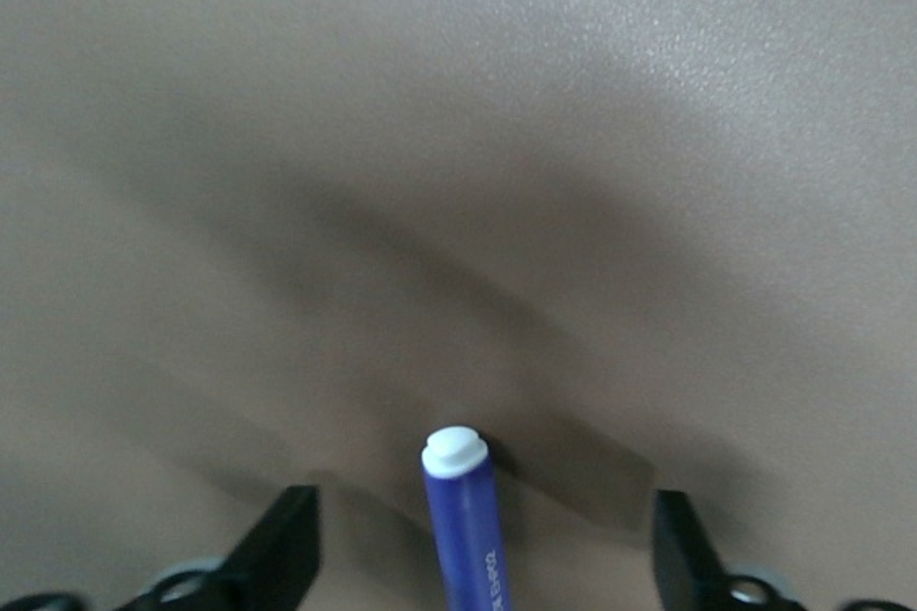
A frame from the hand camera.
gripper tip distance to the purple pen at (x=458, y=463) (meters) = 0.04
